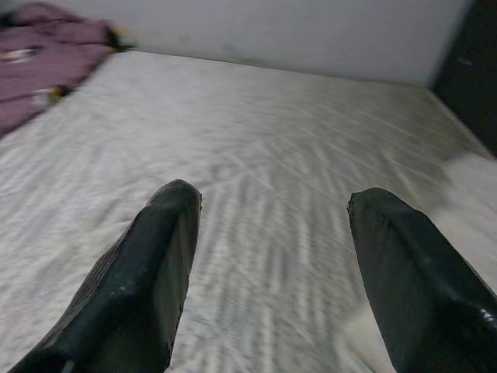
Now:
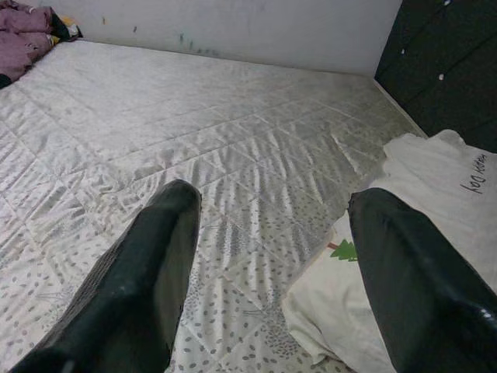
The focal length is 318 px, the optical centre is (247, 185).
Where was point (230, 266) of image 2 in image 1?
[279, 294]
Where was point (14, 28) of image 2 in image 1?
[72, 40]
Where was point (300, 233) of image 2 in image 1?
[352, 261]
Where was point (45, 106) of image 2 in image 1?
[100, 116]
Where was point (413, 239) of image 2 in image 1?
on the gripper
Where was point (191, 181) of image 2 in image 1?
[238, 198]
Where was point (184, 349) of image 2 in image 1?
out of view
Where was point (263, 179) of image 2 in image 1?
[313, 198]
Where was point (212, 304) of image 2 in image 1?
[260, 335]
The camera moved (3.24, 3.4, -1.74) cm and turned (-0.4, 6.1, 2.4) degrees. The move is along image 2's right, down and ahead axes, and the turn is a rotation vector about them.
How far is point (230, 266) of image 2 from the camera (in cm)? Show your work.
Match in image 1: (279, 294)
Lens distortion: small
Without the rotation = (279, 294) rotated by (0.4, -6.1, -2.4) degrees = (249, 290)
Parallax in y = 290 - 266 = 24 px
Pixels from centre = 290 - 185 = 105 px
Depth = (focal length * move down - pixels from centre * move ahead) / parallax = (318 * 3.4 - 105 * (-1.74)) / 24 = (1081.2 - (-182.7)) / 24 = 1263.9 / 24 = 52.7 cm
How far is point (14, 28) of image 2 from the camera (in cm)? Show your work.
Match in image 1: (72, 40)
Lens distortion: small
Without the rotation = (72, 40) rotated by (0.4, -6.1, -2.4) degrees = (18, 36)
Parallax in y = 36 - 28 = 8 px, too small to triangulate
Estimated depth ≈ 111.8 cm
